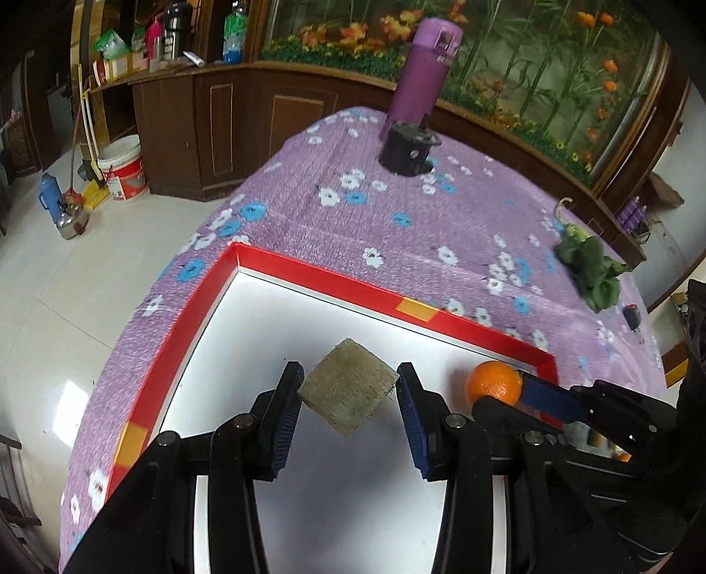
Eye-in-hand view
The dark cup seen at <408, 150> sits 0.290 meters from the camera.
The estimated depth of the orange seen at <493, 386> from the camera is 0.132 meters.
The distance between the lens and the tray seen at <388, 297> is 0.168 meters.
The depth at the purple flowered cloth seen at <397, 239> is 0.244 meters.
